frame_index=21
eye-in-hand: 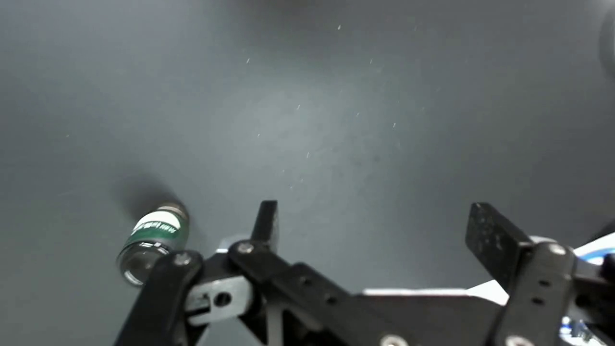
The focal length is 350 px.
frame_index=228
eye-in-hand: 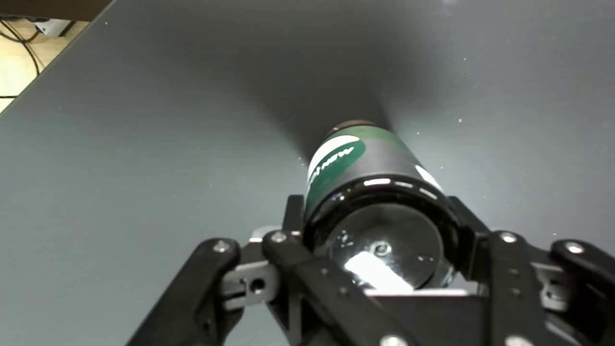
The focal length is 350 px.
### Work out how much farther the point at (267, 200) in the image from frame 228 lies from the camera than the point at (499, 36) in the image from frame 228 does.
1.8in.

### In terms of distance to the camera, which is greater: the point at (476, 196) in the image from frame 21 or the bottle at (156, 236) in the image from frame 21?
The point at (476, 196) in the image from frame 21.

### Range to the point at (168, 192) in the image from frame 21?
18.7in.

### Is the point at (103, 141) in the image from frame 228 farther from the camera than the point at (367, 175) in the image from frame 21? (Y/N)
N.

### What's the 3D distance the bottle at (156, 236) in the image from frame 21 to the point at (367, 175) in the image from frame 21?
11.5in.

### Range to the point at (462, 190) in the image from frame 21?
21.7in.

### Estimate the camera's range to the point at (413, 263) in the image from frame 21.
23.1in.

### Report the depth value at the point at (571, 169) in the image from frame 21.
22.7in.

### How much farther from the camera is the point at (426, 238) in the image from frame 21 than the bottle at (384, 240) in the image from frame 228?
17.2in.

